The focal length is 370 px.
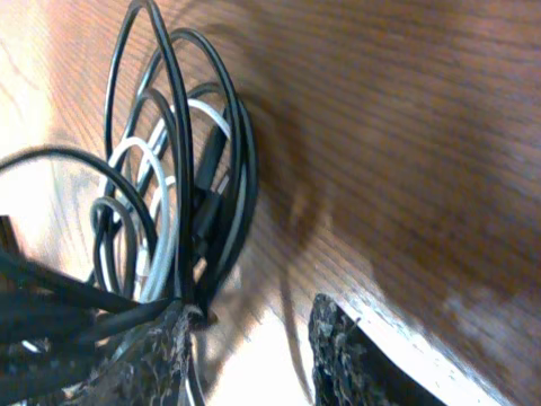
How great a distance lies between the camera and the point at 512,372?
3.41 inches

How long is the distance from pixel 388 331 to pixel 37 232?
39.6cm

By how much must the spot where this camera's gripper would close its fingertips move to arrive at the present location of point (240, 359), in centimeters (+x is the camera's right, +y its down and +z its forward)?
(-0.4, 2.9, 5.4)

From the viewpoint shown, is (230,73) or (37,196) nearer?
(230,73)

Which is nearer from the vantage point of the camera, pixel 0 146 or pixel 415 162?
pixel 415 162

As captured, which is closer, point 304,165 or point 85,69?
point 304,165

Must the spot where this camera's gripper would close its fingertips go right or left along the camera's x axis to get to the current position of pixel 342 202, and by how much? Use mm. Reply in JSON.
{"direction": "right", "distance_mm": 31}

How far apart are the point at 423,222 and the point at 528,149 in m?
0.028

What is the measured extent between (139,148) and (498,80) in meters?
0.180

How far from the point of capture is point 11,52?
511 mm

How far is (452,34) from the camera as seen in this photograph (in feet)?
0.318

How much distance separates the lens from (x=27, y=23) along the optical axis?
444 millimetres

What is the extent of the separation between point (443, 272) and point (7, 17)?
71.5 cm

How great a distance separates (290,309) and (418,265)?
0.162 feet

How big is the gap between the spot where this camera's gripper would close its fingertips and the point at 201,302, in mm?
40

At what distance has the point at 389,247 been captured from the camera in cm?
10.7

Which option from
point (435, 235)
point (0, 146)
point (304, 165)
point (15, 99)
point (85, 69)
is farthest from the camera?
point (0, 146)

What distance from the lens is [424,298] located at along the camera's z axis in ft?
0.329

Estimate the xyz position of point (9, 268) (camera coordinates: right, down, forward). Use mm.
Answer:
(-63, 16, 83)

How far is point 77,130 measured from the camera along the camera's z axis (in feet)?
0.975

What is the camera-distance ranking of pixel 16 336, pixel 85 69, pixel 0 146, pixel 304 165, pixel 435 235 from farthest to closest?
pixel 0 146, pixel 85 69, pixel 304 165, pixel 435 235, pixel 16 336

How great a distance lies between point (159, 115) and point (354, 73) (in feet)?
0.389

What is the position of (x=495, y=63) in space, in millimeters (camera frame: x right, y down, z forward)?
(53, -33, 90)

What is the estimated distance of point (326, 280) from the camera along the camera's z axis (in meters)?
0.122

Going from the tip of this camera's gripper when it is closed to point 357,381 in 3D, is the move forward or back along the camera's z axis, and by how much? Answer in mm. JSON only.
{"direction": "back", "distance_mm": 29}

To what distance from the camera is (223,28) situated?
162 mm

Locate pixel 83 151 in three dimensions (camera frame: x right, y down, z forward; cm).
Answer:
(-14.2, -3.9, 26.7)
